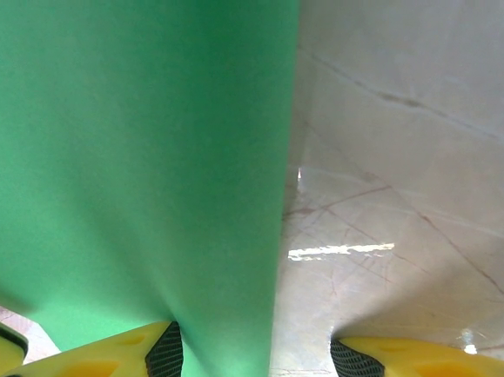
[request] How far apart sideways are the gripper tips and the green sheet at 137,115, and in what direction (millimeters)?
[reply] 20 mm to the left.
